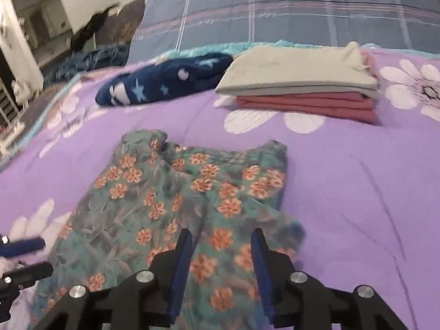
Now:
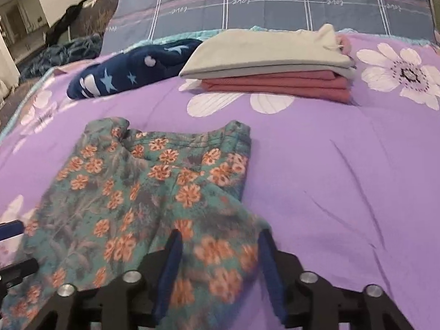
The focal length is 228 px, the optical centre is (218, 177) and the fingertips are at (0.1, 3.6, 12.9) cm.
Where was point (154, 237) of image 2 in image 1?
[198, 245]
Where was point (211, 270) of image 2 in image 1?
[250, 276]
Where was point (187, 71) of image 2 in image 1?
[222, 88]
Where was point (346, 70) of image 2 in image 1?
[372, 92]
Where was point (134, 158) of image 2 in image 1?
[174, 171]
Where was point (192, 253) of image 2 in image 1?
[232, 261]
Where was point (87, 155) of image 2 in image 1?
[126, 166]
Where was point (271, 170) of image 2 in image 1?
[306, 187]
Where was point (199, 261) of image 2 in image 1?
[239, 268]
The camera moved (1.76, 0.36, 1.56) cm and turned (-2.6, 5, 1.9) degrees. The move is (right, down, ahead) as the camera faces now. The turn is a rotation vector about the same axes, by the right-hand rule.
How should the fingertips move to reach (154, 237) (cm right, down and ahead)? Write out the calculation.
In image 1: (198, 245)
Lens distortion: too large to triangulate
Depth by eye ≈ 15.0 cm
Right of the camera ≈ -4.5 cm
Down from the camera ≈ 4.1 cm
Offset = (right, down, depth) − fingertips = (-4.5, 4.1, 15.0) − (0.1, 3.6, 12.9) = (-4.6, 0.5, 2.1) cm
Between the fingers? no
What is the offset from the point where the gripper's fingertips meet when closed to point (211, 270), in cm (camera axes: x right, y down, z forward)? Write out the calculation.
In image 1: (250, 276)
Lens distortion: too large to triangulate
Depth by eye ≈ 12.3 cm
Right of the camera ≈ -0.4 cm
Down from the camera ≈ 5.3 cm
Offset = (right, down, depth) − fingertips = (-0.4, 5.3, 12.3) − (0.1, 3.6, 12.9) = (-0.5, 1.7, -0.6) cm
Between the fingers? maybe
